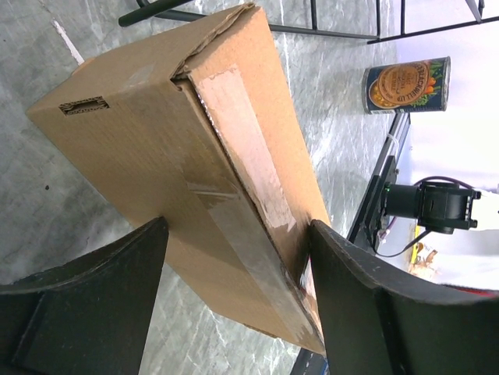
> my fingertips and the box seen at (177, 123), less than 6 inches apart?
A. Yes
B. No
A. Yes
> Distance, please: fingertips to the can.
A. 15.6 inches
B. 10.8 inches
A. 15.6 inches
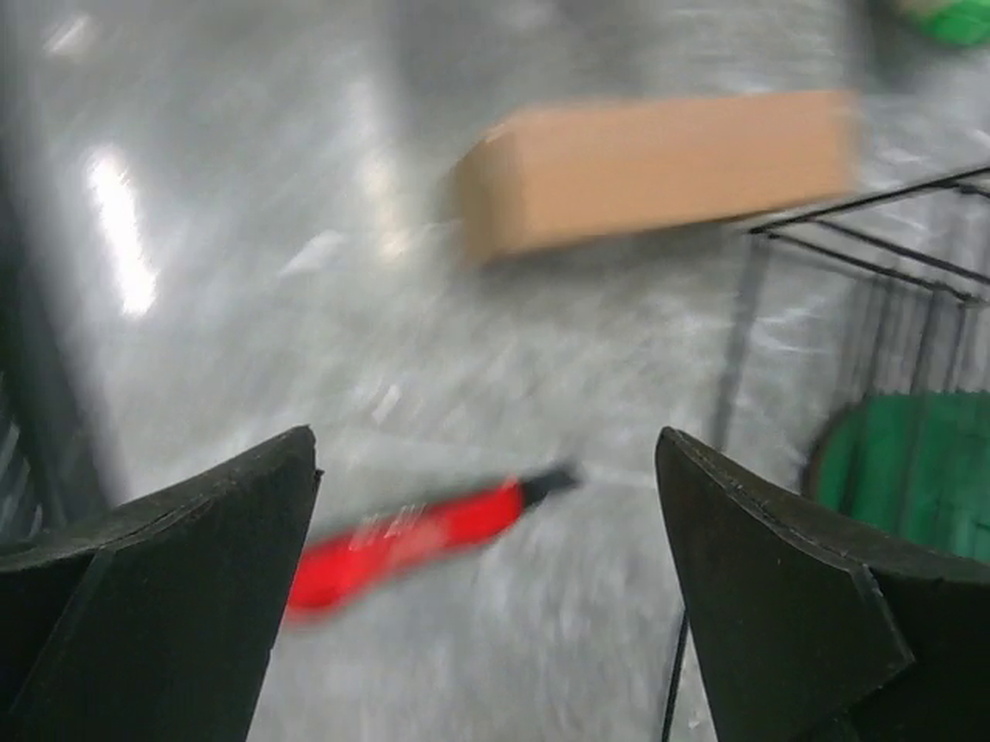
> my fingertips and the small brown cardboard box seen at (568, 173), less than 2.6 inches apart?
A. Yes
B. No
B. No
